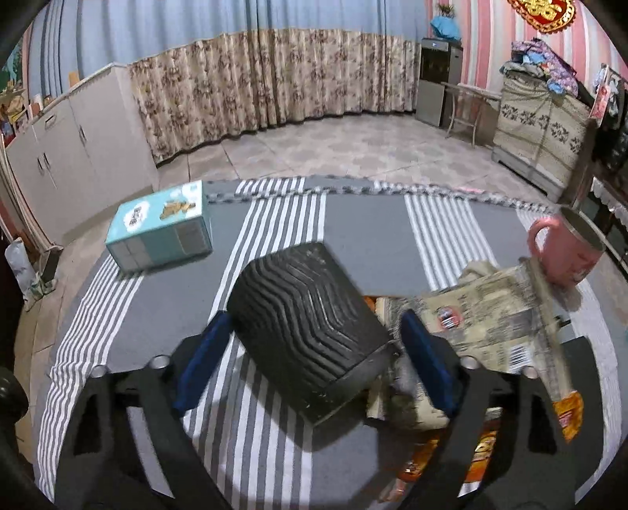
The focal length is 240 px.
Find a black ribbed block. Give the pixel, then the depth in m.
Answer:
[306, 325], 0.091 m

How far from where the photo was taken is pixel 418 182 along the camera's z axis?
4.059 ft

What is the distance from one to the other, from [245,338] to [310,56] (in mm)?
2325

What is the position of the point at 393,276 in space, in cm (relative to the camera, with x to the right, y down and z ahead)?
(6.5, 2.2, 19.1)

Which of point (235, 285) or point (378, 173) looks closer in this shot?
point (235, 285)

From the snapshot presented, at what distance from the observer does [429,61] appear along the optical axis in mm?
1738

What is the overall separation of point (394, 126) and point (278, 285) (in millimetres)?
2350

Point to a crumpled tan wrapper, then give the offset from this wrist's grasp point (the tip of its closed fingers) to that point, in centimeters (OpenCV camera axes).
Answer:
[487, 325], offset (10.3, 1.0, -1.9)

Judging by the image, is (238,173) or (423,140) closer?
(238,173)

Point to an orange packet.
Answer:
(482, 455)

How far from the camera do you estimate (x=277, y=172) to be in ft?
4.397

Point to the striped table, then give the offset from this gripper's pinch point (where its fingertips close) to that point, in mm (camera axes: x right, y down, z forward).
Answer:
(364, 219), offset (52, -66, 112)

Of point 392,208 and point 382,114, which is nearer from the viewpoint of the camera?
point 392,208

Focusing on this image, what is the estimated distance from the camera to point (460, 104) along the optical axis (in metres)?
1.808

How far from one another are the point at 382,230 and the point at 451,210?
0.099 m

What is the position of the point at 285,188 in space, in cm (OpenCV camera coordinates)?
(-3.5, -7.4, 28.7)

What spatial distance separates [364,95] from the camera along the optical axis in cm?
210.6

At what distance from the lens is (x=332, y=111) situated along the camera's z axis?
83.48 inches

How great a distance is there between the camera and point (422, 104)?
6.972 ft

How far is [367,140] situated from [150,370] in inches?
75.06

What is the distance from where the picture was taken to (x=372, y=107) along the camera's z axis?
221.8 cm
